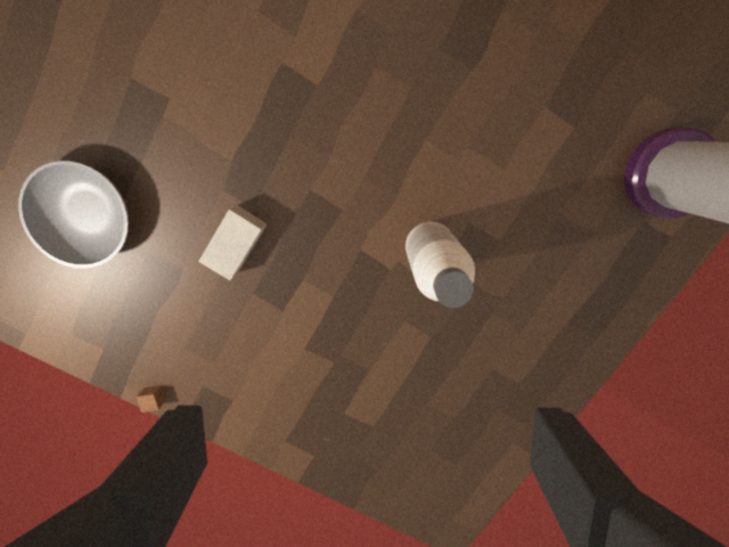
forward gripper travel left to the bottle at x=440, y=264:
0.279 meters
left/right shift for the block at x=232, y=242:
left by 0.140 meters
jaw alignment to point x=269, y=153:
left by 0.104 meters and up by 0.055 meters
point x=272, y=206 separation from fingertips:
0.419 meters
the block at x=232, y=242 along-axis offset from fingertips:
0.375 meters
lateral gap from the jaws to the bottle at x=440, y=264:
right by 0.059 meters
